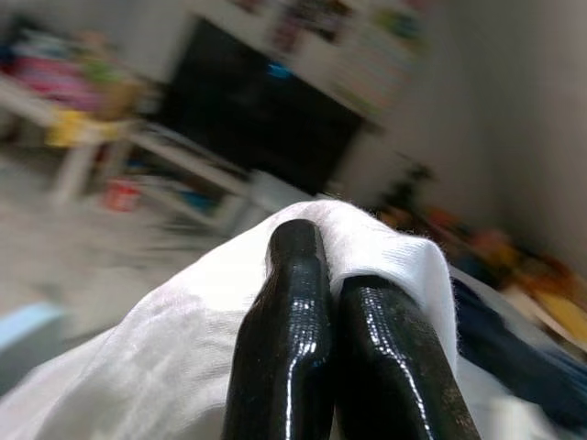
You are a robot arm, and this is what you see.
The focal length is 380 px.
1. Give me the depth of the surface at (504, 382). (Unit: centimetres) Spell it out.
Sixty-one centimetres
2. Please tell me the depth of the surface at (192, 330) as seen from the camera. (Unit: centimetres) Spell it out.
Nine centimetres
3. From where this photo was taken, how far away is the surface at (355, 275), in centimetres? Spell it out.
Seven centimetres
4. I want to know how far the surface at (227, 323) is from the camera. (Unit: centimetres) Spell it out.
Nine centimetres
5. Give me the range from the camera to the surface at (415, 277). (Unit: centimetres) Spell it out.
Seven centimetres
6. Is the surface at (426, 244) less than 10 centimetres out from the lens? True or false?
True
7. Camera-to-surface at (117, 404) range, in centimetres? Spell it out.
Nine centimetres
